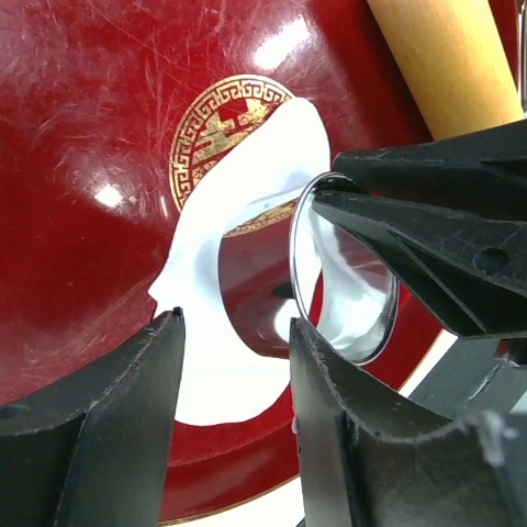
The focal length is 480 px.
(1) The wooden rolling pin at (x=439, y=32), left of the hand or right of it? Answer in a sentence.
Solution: With respect to the fingers, the wooden rolling pin at (x=439, y=32) is located on the right.
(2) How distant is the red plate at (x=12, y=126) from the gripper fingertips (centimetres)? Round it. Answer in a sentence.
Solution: Measured from the fingertips, the red plate at (x=12, y=126) is 9 cm away.
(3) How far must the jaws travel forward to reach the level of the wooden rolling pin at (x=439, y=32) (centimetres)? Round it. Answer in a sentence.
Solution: The gripper's remaining advance to be level with the wooden rolling pin at (x=439, y=32) is 11 cm.
